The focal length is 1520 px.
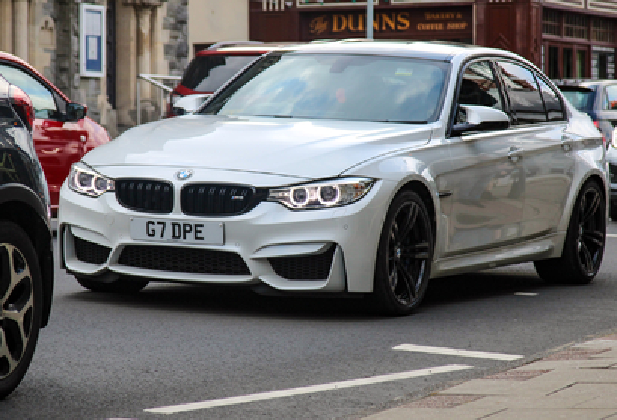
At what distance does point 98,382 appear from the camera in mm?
6231

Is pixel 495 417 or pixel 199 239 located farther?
pixel 199 239

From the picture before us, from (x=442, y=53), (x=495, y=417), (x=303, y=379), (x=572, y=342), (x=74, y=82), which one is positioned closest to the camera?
(x=495, y=417)

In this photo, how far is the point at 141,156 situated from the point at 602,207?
150 inches

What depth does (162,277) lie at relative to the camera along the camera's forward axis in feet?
26.6

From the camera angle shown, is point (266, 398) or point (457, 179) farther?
point (457, 179)

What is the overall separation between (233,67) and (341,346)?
38.4ft

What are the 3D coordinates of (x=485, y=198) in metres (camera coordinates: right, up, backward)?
(1.06, 0.07, -9.13)

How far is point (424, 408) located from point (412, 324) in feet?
8.43

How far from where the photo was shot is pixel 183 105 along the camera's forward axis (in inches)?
400

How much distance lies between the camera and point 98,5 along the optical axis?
2559 centimetres

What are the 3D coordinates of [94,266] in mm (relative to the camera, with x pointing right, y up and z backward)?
(-1187, -314, -8395)

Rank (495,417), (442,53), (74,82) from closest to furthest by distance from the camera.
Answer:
(495,417) < (442,53) < (74,82)

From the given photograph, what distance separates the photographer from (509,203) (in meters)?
9.42

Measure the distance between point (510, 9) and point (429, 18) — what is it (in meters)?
2.47

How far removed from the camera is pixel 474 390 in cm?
600

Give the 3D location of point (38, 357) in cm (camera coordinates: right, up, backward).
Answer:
(-121, -66, -679)

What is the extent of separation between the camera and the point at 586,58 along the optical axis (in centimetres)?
4185

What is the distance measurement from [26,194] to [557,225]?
5.02 metres

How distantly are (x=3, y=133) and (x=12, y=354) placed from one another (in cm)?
84

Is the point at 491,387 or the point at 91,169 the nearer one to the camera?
the point at 491,387

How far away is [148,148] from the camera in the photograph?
27.7 feet

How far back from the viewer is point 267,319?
26.7 feet
